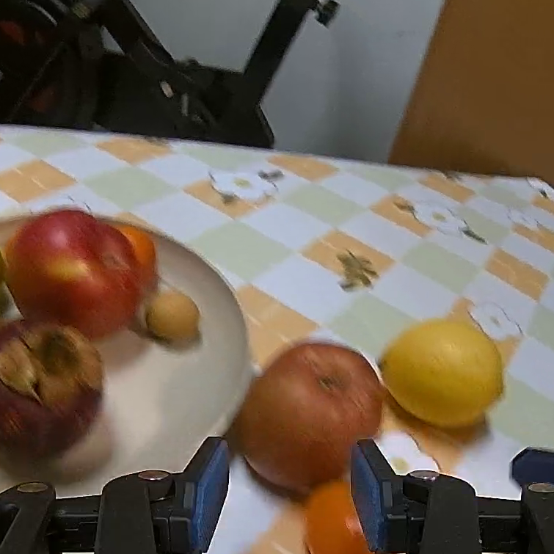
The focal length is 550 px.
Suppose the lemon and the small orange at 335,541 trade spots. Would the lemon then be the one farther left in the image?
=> yes
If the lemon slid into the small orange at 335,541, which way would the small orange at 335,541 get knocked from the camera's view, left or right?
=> left
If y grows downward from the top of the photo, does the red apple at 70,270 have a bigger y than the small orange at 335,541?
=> no
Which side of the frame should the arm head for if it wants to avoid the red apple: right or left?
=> right
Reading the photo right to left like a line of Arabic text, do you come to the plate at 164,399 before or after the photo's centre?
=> after
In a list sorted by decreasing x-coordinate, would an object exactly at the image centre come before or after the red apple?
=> before
